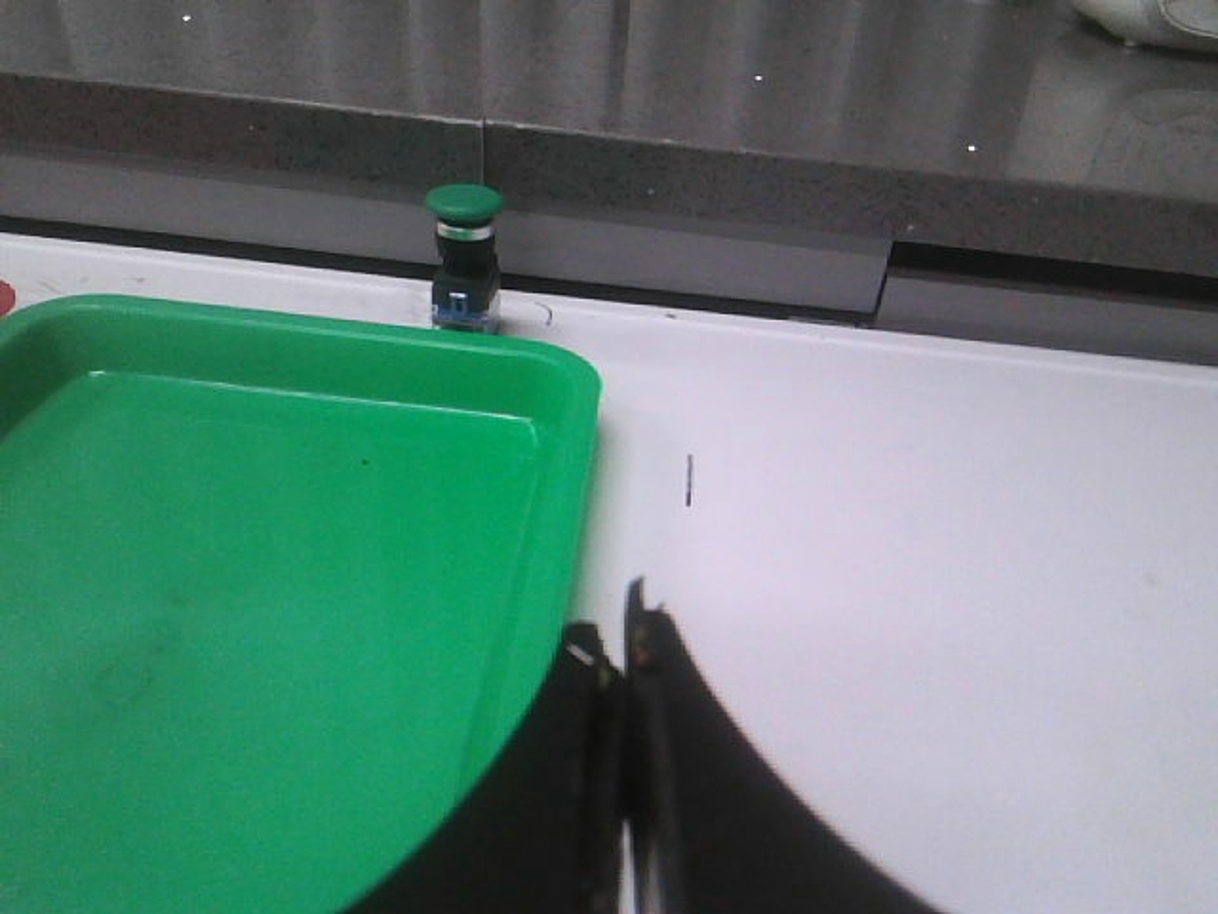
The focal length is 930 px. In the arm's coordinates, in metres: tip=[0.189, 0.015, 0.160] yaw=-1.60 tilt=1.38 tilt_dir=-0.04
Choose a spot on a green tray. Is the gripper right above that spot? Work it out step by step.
Green tray: pixel (290, 534)
Going straight down, the gripper lands: below the picture
Error right in the picture ≈ -0.115 m
Error up in the picture ≈ 0.196 m
Picture right, in the arm's axes = (cos(yaw), sin(yaw)) = (cos(-1.60), sin(-1.60)) = (-0.029, -1.000)
Picture up, in the arm's axes = (-sin(yaw), cos(yaw)) = (1.000, -0.029)
Move = error right · picture right + error up · picture up = -0.115 · (-0.029, -1.000) + 0.196 · (1.000, -0.029) = (0.199, 0.109) m
Target = tip + move = (0.189, 0.015) + (0.199, 0.109) = (0.388, 0.124) m
Distance to move = √(0.199² + 0.109²) = 0.227 m
Lined up (within 0.02 m)? 0.227 ≥ 0.02, so no
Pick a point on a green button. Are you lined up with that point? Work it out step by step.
Green button: pixel (459, 204)
Going straight down, the gripper lands: below the picture
Error right in the picture ≈ -0.069 m
Error up in the picture ≈ 0.356 m
Picture right, in the arm's axes = (cos(yaw), sin(yaw)) = (cos(-1.60), sin(-1.60)) = (-0.029, -1.000)
Picture up, in the arm's axes = (-sin(yaw), cos(yaw)) = (1.000, -0.029)
Move = error right · picture right + error up · picture up = -0.069 · (-0.029, -1.000) + 0.356 · (1.000, -0.029) = (0.358, 0.059) m
Target = tip + move = (0.189, 0.015) + (0.358, 0.059) = (0.547, 0.074) m
Distance to move = √(0.358² + 0.059²) = 0.363 m
Lined up (within 0.02 m)? 0.363 ≥ 0.02, so no
